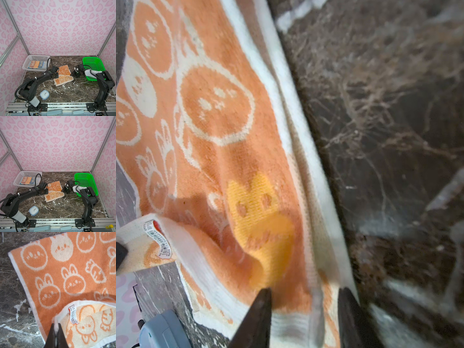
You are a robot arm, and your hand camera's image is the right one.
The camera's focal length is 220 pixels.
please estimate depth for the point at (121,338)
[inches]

25.3

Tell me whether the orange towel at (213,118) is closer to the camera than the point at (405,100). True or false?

False.

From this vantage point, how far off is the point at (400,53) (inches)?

2.6

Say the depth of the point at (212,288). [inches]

5.1

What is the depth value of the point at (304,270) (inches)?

3.8

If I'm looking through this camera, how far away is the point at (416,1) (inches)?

2.4

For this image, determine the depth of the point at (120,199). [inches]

18.7

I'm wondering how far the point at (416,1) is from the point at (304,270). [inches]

3.9

